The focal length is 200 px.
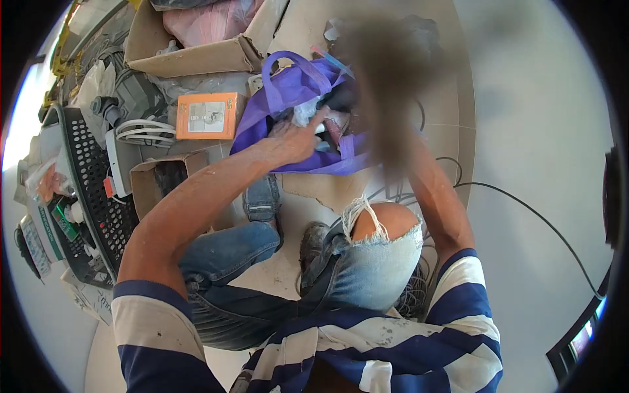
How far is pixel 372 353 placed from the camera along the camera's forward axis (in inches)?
6.70

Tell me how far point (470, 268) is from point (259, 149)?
35.8 cm

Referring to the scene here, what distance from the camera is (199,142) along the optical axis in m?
0.504

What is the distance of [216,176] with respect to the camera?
0.760ft

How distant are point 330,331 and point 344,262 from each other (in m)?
0.095

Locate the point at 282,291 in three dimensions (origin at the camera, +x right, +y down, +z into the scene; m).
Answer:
(-0.122, 0.381, 0.762)

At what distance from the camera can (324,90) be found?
300 mm

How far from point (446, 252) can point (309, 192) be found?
417mm

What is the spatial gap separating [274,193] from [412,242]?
425 mm

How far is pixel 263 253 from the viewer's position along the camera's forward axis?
47.7cm

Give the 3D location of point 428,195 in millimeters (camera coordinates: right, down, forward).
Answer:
(187, -5, 285)

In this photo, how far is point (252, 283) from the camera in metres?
0.727

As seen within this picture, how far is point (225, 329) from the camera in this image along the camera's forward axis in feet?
0.858

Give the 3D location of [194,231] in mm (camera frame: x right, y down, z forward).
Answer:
(-133, 37, 199)

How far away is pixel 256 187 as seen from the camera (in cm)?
56.2

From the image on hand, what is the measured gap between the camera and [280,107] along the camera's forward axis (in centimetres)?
29.5

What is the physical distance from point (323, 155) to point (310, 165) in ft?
0.128

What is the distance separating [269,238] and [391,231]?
0.369 meters
